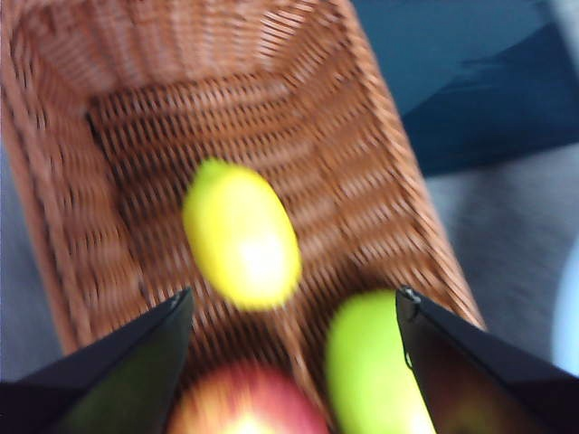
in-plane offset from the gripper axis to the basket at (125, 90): Left by 10.3 centimetres, up by 5.6 centimetres.
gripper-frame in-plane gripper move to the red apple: Left by 2.3 centimetres, down by 6.1 centimetres.
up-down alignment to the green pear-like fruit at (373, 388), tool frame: Down by 6.8 centimetres.
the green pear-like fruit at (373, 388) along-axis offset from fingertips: 4.4 centimetres.
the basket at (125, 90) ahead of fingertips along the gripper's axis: 15.3 centimetres.
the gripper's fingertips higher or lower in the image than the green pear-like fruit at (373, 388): Higher.
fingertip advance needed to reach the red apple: 3.1 centimetres.
